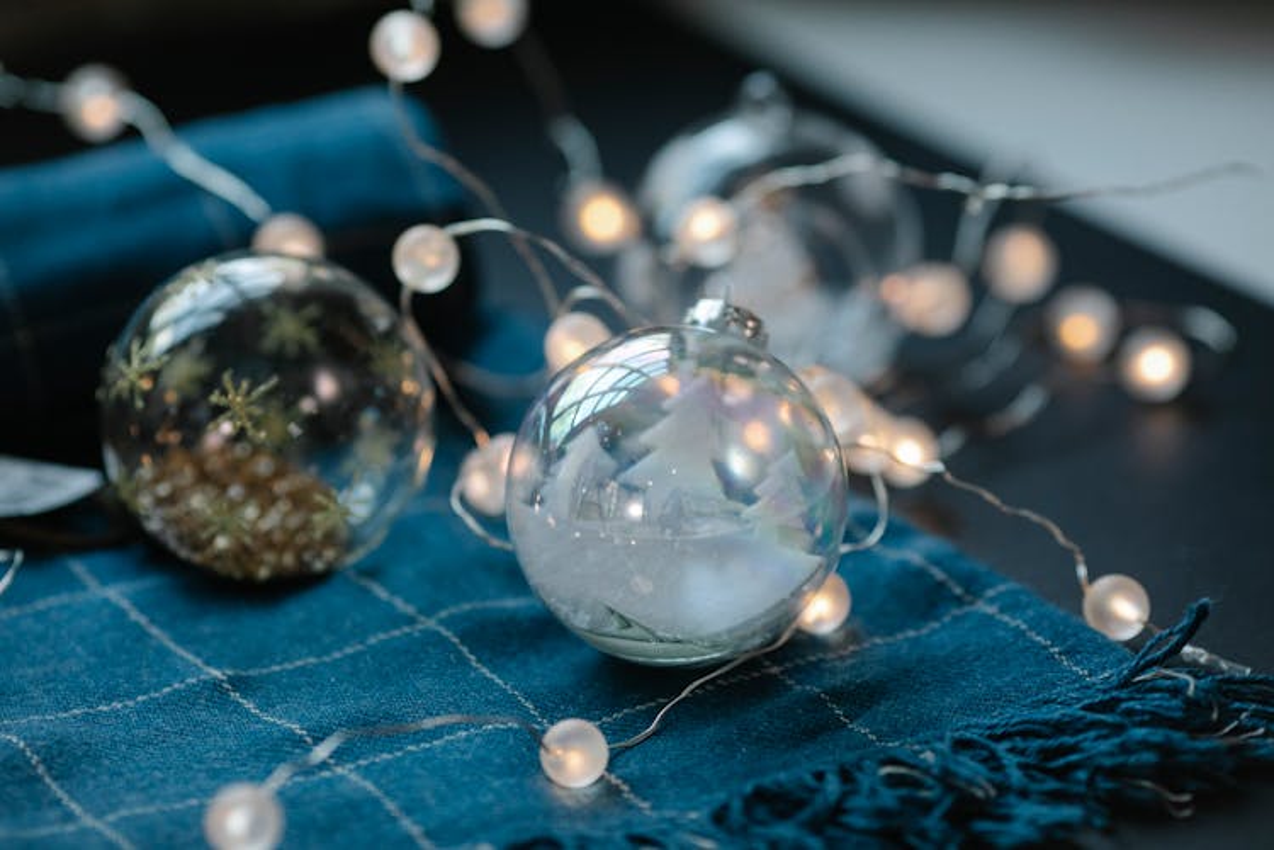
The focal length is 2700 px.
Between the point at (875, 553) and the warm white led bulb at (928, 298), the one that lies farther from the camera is the warm white led bulb at (928, 298).
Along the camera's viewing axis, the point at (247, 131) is 32 in out.
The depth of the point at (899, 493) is 29 in.
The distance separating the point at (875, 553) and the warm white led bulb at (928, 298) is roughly 6 in.
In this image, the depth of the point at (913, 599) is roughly 26 in.
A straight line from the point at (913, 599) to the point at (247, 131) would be 10 in long.
